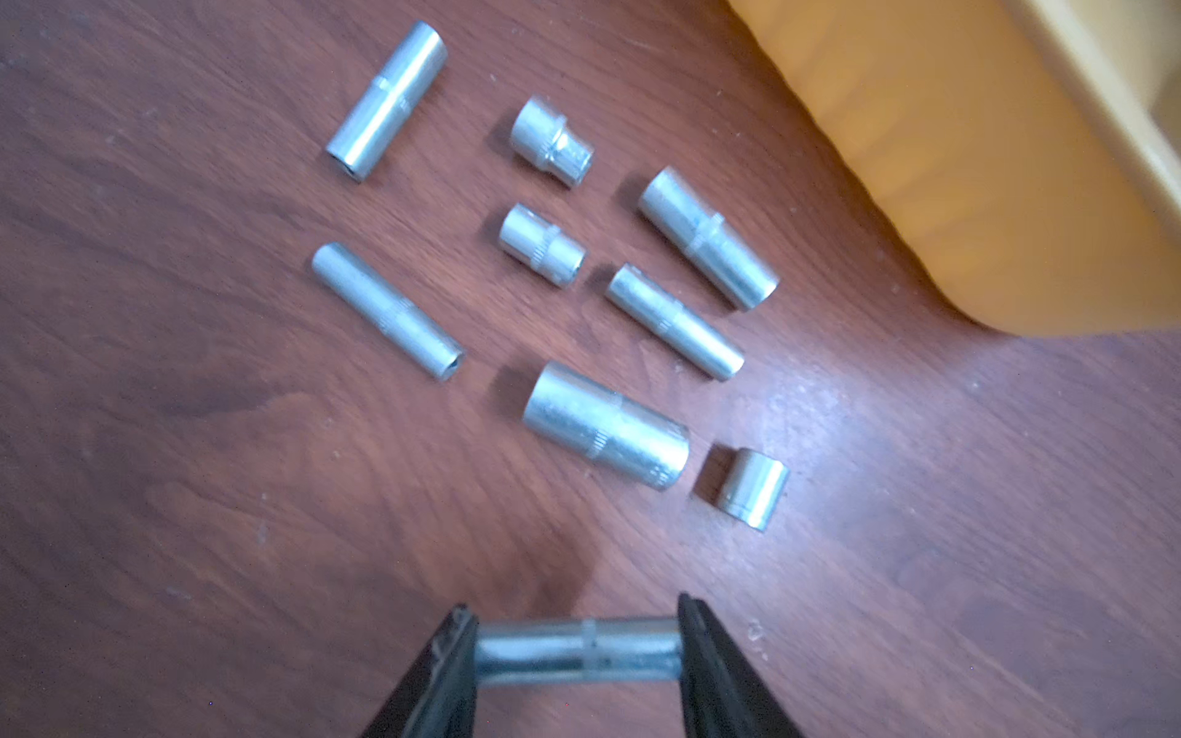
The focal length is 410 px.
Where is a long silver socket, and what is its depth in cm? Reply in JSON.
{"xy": [403, 324], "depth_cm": 11.8}
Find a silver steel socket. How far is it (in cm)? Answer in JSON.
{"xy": [695, 226], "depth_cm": 12.6}
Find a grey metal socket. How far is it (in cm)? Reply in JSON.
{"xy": [375, 121], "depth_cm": 12.0}
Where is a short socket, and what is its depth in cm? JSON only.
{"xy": [535, 242], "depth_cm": 12.1}
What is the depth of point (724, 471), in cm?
13.4
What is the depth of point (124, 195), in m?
0.122
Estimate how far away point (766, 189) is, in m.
0.140
